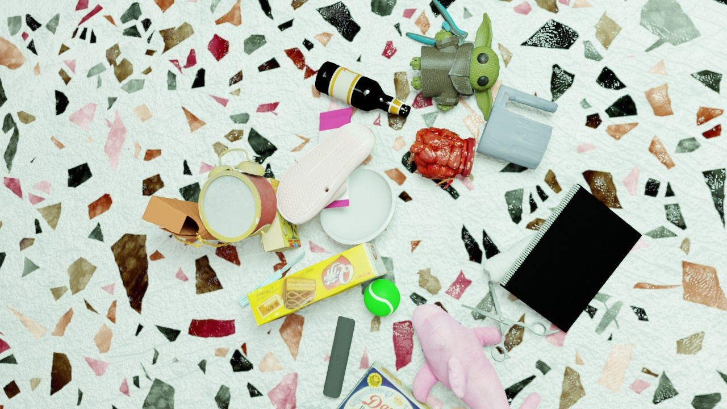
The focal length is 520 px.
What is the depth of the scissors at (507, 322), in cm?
87.7
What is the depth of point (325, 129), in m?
0.957
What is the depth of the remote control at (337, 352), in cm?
95.5
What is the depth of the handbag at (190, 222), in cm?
94.8
